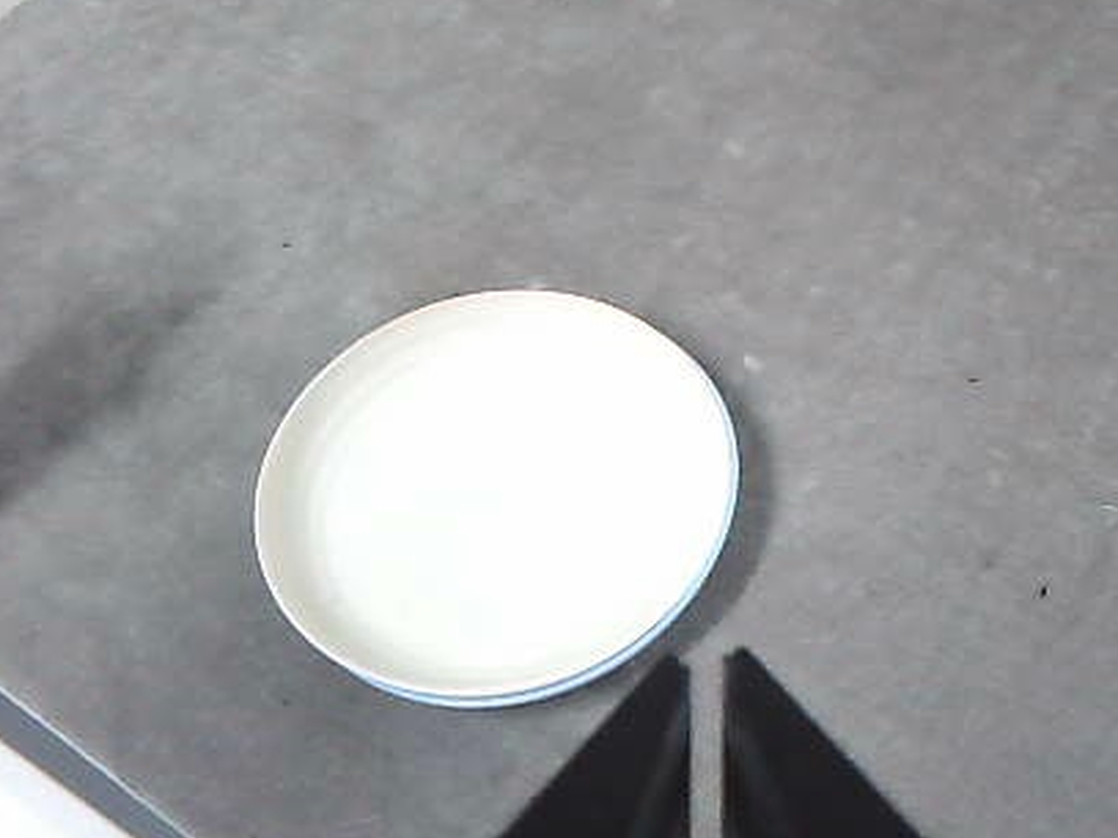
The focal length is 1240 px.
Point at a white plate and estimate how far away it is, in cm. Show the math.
Position in the image: (498, 484)
Opposite edges: (335, 657), (659, 333)
Size in the image = √((659 - 335)² + (657 - 333)²) = 458 px
Real size ≈ 19.4 cm
Depth = focal length · real size / size in the image = 1240 · 19.4 / 458 = 52.5 cm
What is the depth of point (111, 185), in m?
0.711
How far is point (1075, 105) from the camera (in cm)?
64.9
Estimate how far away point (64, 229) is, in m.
0.696
